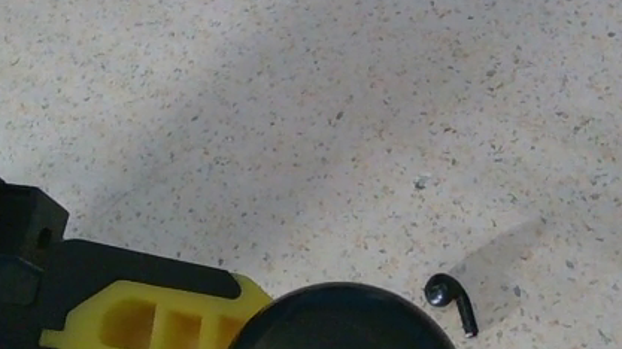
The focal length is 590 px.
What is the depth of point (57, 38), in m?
0.434
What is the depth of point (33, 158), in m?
0.396
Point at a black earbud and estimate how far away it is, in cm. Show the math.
Pixel: (443, 290)
Edges: (429, 279), (475, 319)
Size in the image = sqrt((475 - 429)^2 + (319 - 279)^2) = 61 px
True size: about 2.7 cm
Depth = focal length * true size / size in the image = 590 * 2.7 / 61 = 26.1 cm
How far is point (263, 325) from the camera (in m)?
0.109
